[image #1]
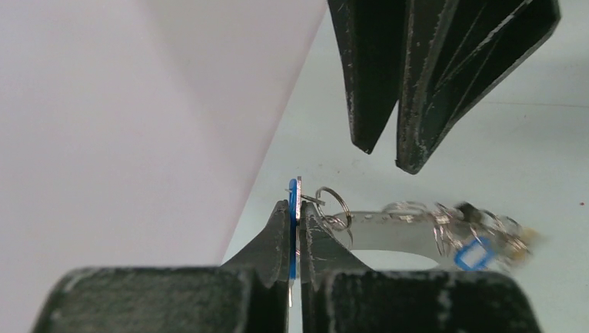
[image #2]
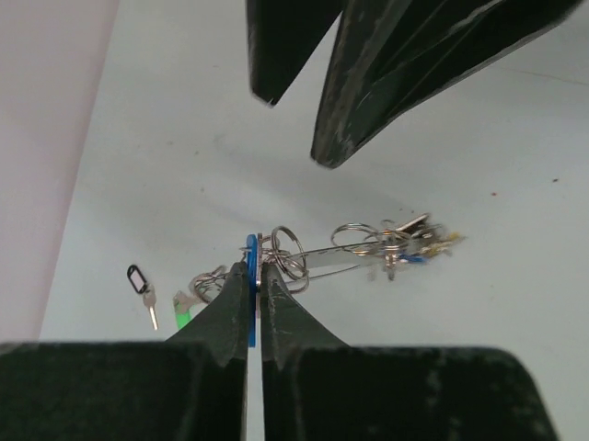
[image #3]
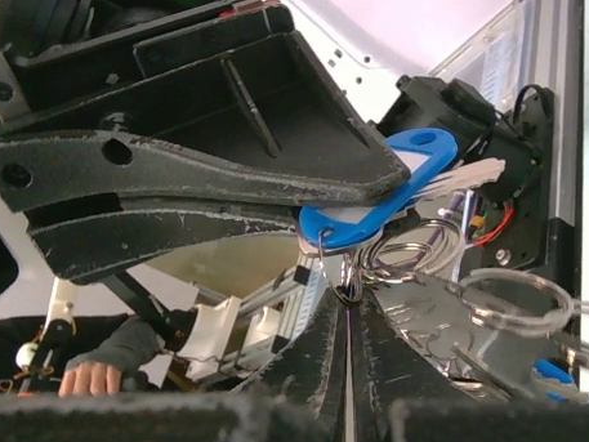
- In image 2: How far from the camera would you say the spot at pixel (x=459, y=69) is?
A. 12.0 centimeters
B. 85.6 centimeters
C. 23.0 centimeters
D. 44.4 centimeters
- A.
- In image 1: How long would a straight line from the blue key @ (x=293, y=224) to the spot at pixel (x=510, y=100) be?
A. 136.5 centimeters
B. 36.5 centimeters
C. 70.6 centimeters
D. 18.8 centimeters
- B.
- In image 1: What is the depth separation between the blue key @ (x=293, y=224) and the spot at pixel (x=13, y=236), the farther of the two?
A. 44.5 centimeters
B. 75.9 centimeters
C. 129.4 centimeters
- A.
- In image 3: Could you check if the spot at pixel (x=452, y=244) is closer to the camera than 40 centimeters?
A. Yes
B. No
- B.
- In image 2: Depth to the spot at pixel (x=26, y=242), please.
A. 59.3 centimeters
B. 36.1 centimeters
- A.
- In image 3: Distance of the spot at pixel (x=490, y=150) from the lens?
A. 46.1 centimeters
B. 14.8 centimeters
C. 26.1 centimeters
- A.
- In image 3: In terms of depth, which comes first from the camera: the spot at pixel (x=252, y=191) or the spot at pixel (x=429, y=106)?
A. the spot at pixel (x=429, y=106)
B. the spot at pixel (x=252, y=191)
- B.
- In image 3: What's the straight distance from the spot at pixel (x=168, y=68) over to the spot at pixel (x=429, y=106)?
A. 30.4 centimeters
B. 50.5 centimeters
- A.
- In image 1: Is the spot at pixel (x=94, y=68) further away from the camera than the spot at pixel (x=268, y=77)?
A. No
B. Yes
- A.
